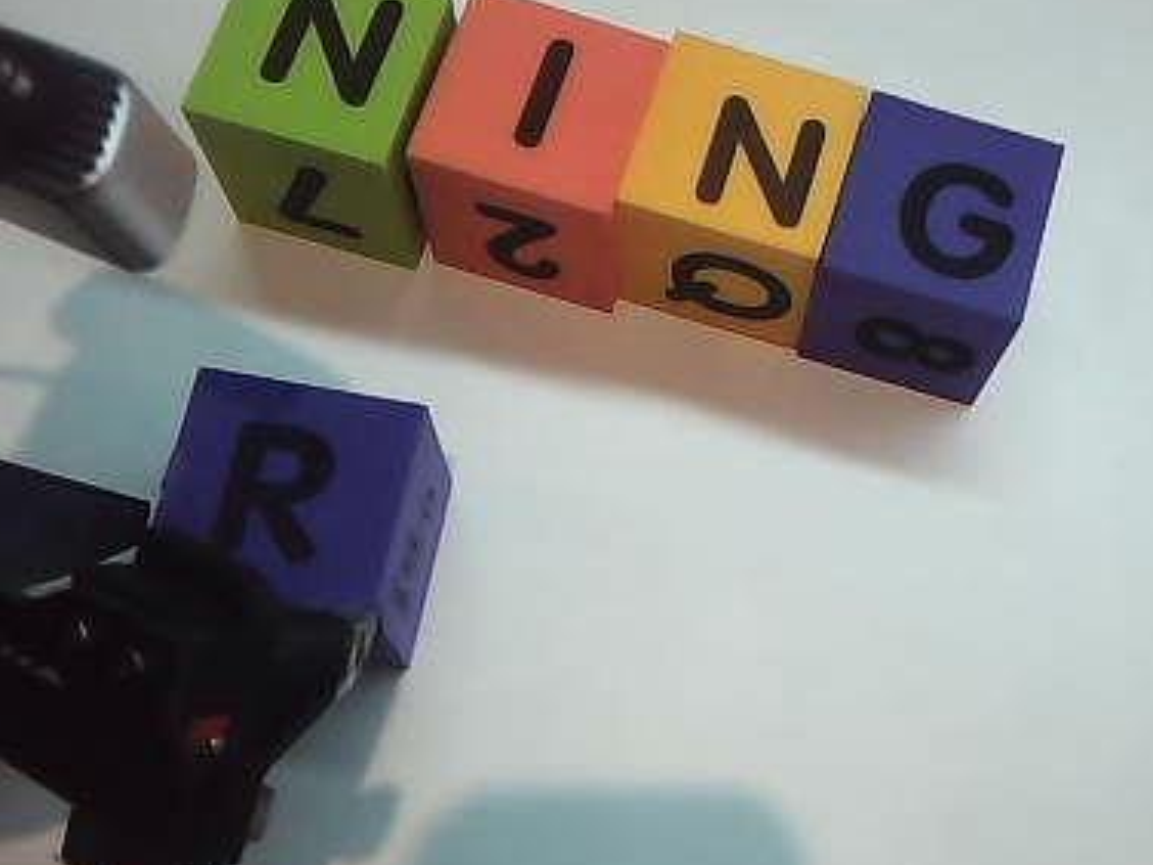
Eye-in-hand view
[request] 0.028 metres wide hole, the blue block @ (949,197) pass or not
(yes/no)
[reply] no
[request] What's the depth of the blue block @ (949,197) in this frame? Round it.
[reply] ~34 centimetres
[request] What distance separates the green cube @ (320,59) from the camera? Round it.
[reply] ~34 centimetres
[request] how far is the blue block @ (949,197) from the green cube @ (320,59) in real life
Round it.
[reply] ~16 centimetres
